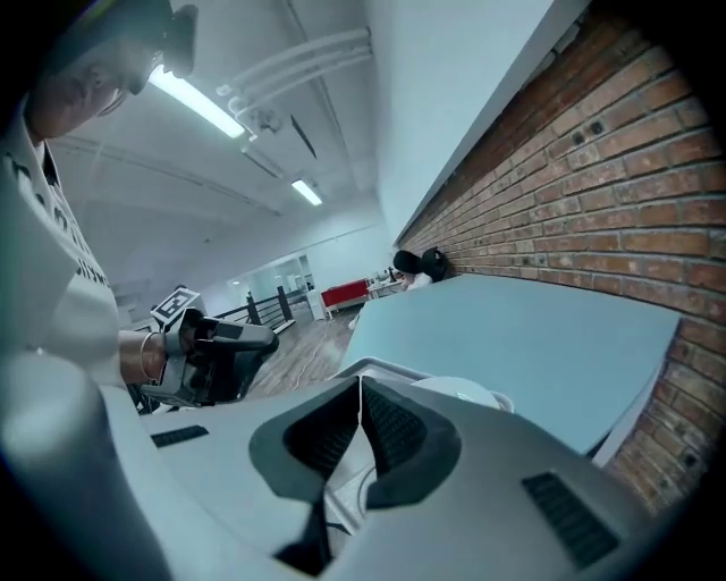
closest between point (361, 281) and point (306, 312):
Point (361, 281).
depth to point (474, 154):
65 cm.
point (261, 278) distance to camera:
480 cm.
viewer distance to point (452, 253):
138 cm.
point (474, 154) → point (292, 370) length:
278 cm.
point (361, 281) to point (452, 253) dist:
277 cm.
point (390, 283) ↔ point (261, 278) distance:
441 cm.
